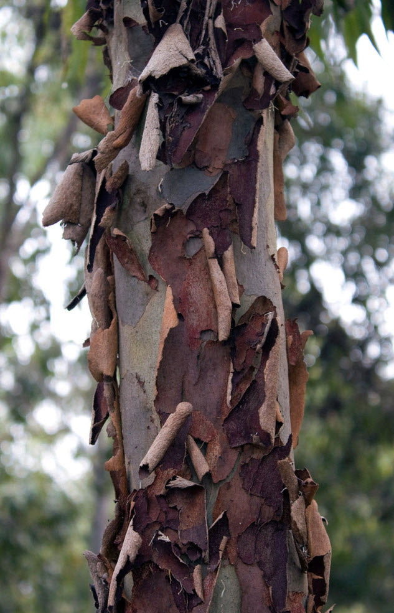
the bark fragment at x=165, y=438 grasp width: 0.02 m
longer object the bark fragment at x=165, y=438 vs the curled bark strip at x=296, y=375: the curled bark strip
